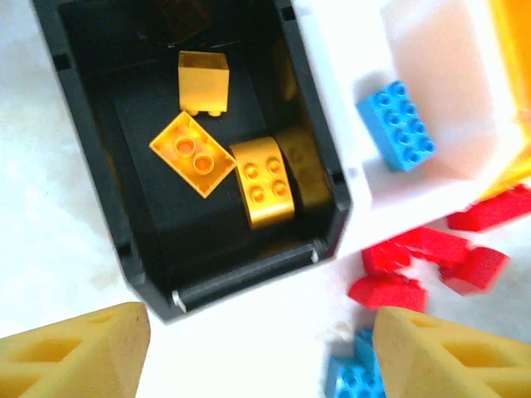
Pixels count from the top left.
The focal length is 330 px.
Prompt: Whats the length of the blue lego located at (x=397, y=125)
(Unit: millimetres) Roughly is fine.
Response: approx. 63 millimetres

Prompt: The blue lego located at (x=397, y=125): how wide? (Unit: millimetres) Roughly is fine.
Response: approx. 37 millimetres

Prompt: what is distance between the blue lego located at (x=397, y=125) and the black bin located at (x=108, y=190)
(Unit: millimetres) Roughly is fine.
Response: approx. 201 millimetres

